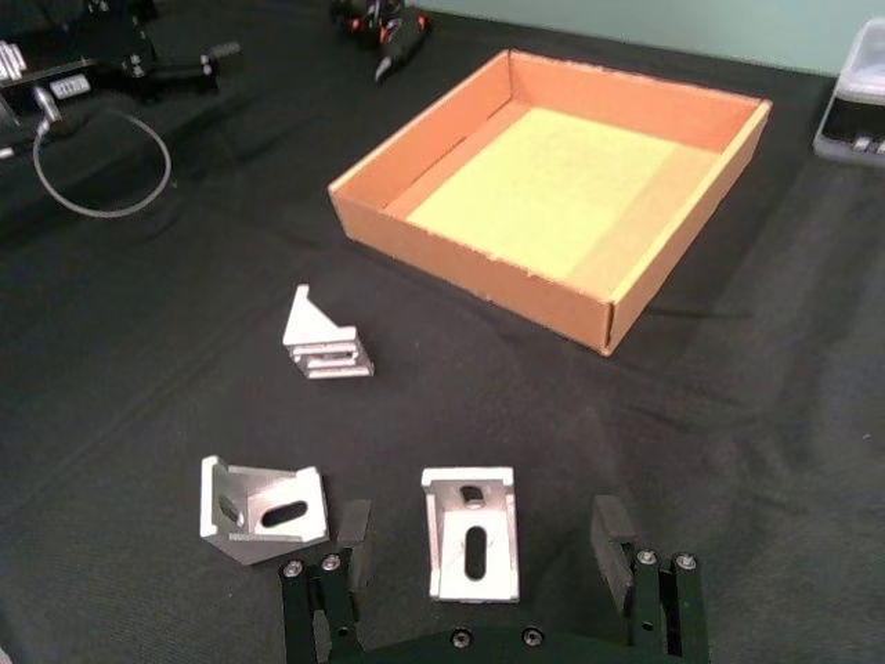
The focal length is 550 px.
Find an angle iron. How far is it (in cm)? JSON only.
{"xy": [473, 549], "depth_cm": 22.6}
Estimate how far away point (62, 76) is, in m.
0.34
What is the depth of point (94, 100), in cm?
36.7
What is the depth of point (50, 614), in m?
0.24
